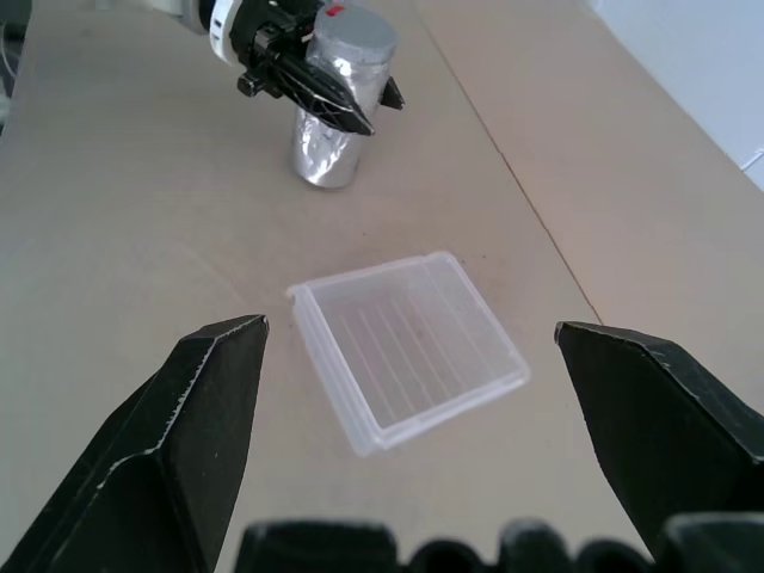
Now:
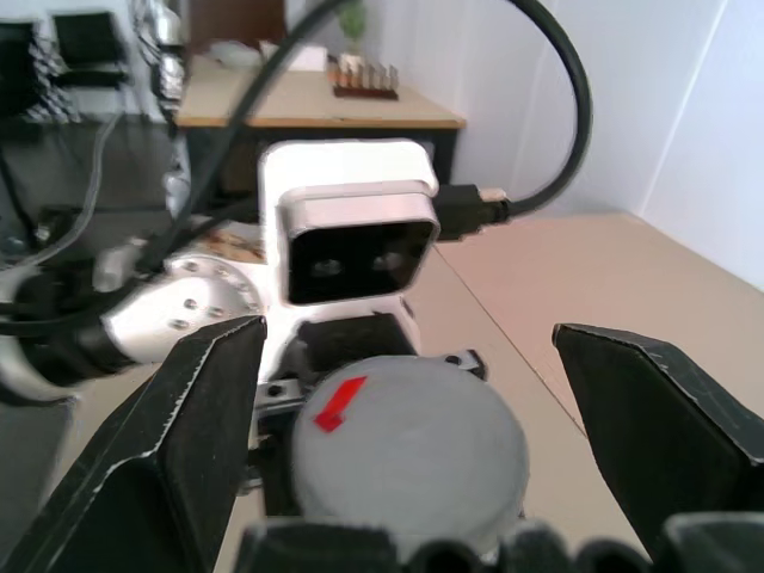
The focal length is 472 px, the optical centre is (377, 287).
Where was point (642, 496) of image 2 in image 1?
on the gripper
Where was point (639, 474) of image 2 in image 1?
on the gripper
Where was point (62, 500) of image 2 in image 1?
on the gripper
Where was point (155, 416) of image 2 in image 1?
on the gripper
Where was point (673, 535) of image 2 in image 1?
on the gripper
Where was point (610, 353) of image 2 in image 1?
on the gripper
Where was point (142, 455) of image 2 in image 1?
on the gripper
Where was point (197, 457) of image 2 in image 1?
on the gripper
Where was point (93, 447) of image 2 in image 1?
on the gripper
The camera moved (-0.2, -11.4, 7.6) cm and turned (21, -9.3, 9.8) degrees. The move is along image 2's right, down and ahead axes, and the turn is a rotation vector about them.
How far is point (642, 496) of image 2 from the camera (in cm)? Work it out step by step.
In image 1: it moves with the camera, so can't triangulate
Depth: about 7.5 cm
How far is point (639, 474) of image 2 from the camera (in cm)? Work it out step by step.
In image 1: it moves with the camera, so can't triangulate
Depth: about 7.6 cm
